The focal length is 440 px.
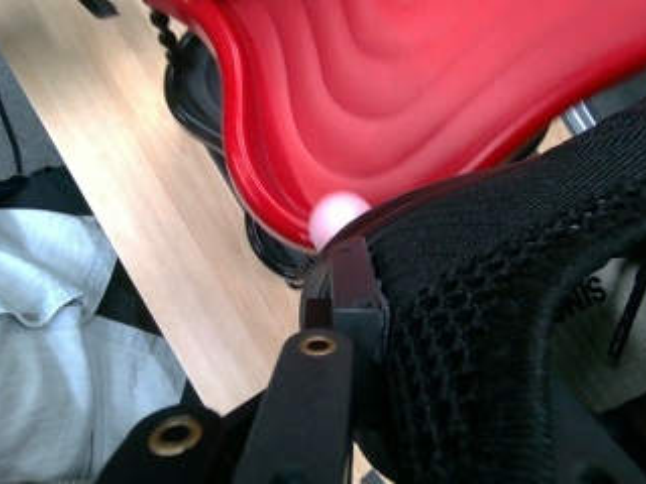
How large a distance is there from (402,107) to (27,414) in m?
0.47

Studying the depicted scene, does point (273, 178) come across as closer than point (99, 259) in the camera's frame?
Yes

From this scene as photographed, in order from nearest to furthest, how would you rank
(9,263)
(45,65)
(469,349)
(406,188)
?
(469,349) < (406,188) < (9,263) < (45,65)

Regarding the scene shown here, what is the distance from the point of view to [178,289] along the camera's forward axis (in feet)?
1.69

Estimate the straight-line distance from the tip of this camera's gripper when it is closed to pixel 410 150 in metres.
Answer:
0.12

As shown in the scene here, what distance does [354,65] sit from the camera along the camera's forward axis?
0.715 ft

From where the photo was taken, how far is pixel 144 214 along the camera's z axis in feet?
1.72

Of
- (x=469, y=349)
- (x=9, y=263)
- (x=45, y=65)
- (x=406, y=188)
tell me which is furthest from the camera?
(x=45, y=65)

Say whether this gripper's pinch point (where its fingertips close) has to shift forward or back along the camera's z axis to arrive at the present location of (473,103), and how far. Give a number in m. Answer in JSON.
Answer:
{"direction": "forward", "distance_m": 0.092}

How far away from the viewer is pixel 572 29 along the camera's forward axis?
19.0 cm

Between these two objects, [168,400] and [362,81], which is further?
[168,400]

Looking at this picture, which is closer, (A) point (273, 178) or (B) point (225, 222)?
(A) point (273, 178)

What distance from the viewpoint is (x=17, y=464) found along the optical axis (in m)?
0.43

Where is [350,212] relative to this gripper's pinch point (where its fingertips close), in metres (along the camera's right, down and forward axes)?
(-0.001, -0.020, 0.087)

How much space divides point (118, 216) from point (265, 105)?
0.36m

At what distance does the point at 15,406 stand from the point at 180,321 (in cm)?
17.0

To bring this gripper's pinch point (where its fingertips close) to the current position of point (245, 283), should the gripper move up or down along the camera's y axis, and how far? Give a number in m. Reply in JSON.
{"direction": "down", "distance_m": 0.042}

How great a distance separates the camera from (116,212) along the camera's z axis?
0.52m

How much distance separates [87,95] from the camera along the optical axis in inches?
21.21

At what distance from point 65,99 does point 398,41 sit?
0.48 m

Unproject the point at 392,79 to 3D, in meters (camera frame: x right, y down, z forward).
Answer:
(0.034, -0.080, 0.213)

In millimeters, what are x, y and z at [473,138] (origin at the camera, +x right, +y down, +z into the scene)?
(71, -49, 204)

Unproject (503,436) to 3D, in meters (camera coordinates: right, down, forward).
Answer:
(0.026, 0.028, 0.061)

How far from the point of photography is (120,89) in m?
0.54

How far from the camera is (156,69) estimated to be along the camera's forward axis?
0.55 m

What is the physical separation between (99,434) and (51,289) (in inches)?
6.98

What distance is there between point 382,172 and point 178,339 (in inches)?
14.81
